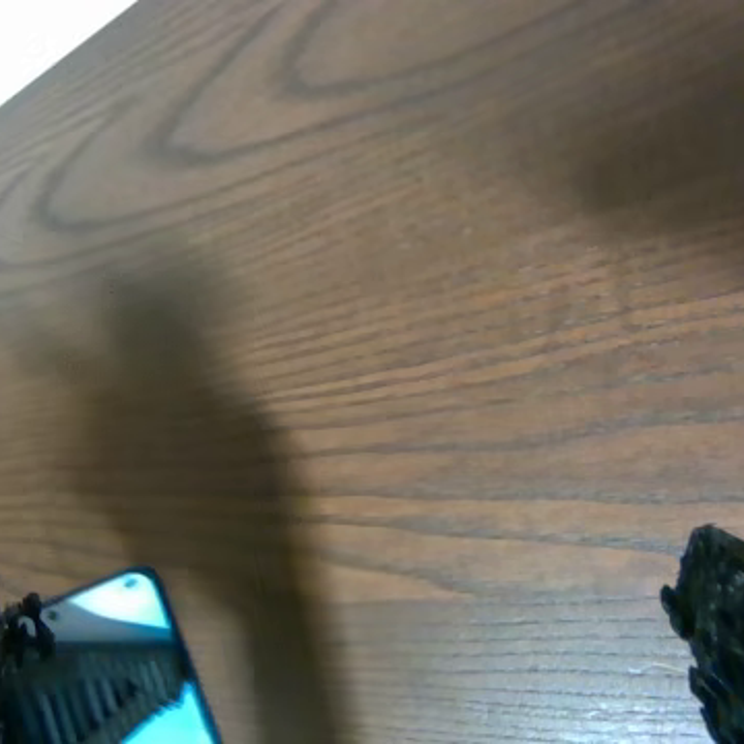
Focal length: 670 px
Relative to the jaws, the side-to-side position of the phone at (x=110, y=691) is 2.7 in to the left.
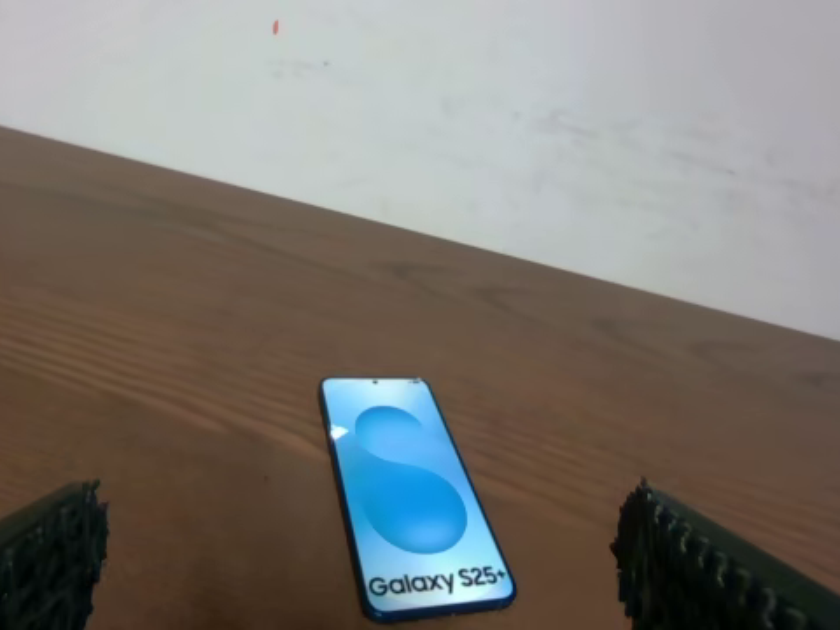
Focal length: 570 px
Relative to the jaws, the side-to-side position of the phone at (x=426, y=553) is 1.1 in to the right.
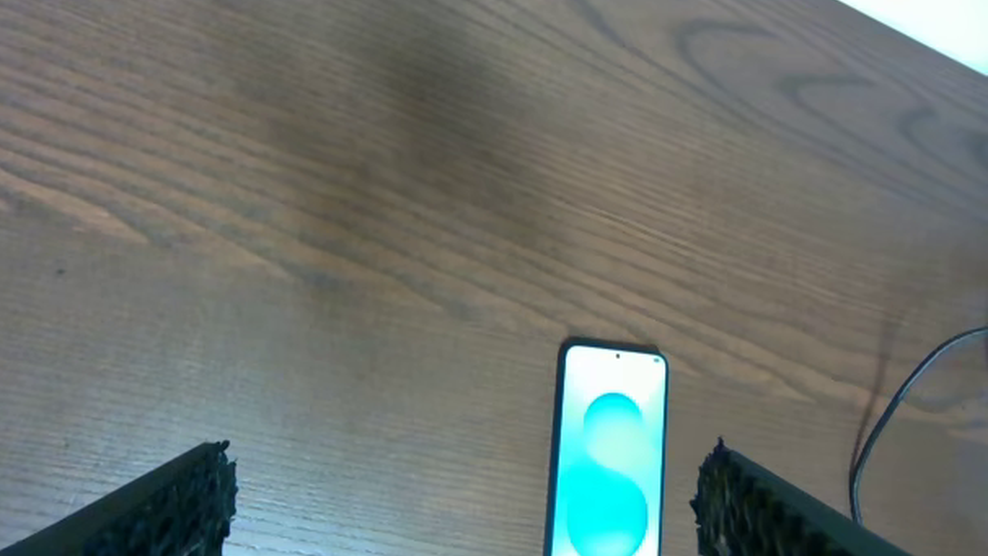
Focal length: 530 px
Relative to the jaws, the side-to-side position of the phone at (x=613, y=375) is 3.5 in to the right.
